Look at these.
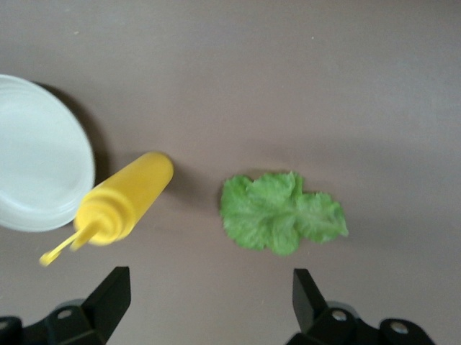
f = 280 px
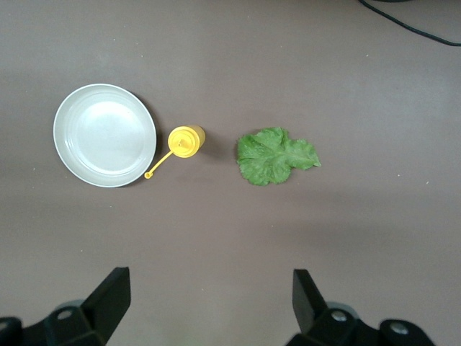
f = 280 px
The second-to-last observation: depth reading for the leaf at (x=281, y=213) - 35.5 cm
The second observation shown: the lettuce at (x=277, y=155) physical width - 14.8 cm
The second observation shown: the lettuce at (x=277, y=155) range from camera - 55.6 cm
